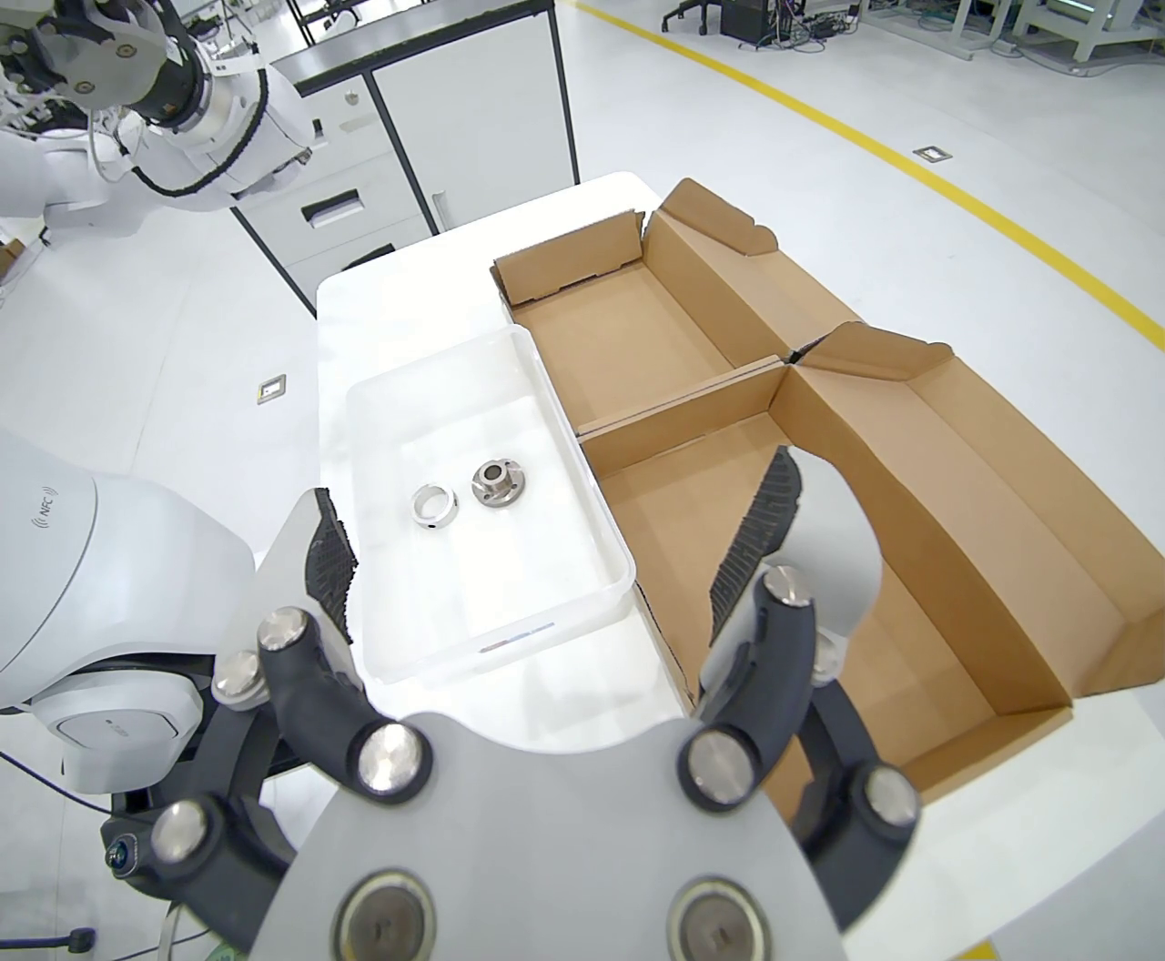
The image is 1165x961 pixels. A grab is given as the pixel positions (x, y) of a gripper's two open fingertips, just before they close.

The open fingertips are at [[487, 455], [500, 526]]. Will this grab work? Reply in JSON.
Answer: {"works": false, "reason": "blocked"}

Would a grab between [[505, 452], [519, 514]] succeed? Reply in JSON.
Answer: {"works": true}

